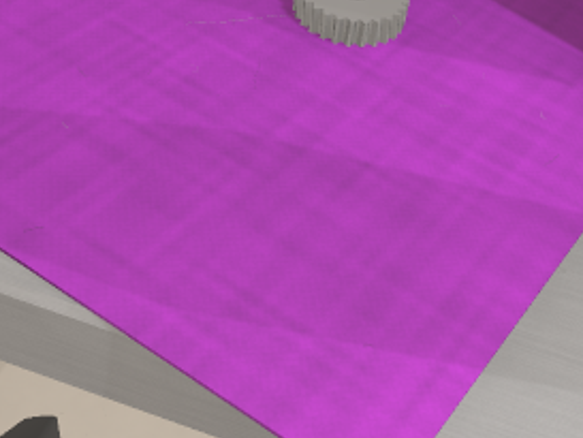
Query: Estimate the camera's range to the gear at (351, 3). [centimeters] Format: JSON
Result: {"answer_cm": 27.7}
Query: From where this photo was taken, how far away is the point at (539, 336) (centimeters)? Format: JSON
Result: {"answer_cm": 21.0}
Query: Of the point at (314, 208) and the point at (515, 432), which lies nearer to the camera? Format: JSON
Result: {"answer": "point at (515, 432)"}
